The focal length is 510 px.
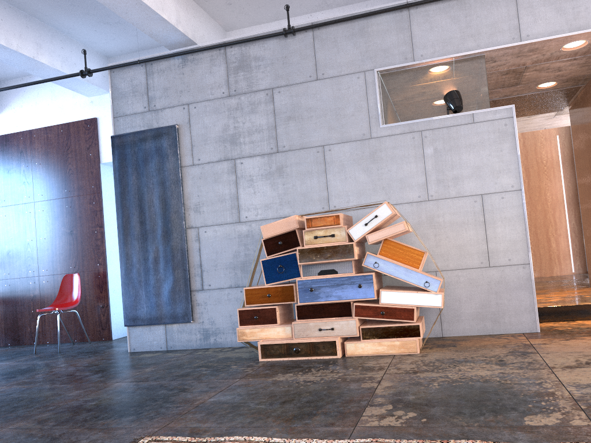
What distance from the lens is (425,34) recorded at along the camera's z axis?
5.07 meters

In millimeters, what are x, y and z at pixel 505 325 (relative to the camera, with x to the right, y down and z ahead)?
(1773, 868, 4801)

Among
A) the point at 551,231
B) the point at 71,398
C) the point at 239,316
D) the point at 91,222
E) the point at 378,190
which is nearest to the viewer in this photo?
the point at 71,398

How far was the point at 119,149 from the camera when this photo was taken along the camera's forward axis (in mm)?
5898

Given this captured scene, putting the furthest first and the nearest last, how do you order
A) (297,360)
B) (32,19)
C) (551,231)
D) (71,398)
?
1. (551,231)
2. (32,19)
3. (297,360)
4. (71,398)

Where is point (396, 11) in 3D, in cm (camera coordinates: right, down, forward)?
(80, -222, 514)

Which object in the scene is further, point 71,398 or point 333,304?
point 333,304

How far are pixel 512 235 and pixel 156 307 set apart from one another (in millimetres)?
3835

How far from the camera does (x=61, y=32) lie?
638 centimetres

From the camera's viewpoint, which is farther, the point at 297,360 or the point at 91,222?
the point at 91,222

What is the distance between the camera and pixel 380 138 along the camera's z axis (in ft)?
16.9

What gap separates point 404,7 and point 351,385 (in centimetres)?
367

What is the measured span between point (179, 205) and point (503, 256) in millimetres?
3451

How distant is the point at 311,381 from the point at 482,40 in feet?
11.7

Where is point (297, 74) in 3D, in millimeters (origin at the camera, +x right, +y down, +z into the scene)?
(-210, -1677, 5402)

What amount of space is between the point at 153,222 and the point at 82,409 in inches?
106

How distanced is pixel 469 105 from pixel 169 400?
380 cm

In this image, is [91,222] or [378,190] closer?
[378,190]

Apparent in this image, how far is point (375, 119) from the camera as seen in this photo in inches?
204

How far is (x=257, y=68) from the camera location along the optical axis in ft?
18.1

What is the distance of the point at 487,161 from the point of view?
4881 millimetres

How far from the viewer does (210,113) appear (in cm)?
565

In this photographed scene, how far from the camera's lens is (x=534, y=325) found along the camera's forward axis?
474 cm
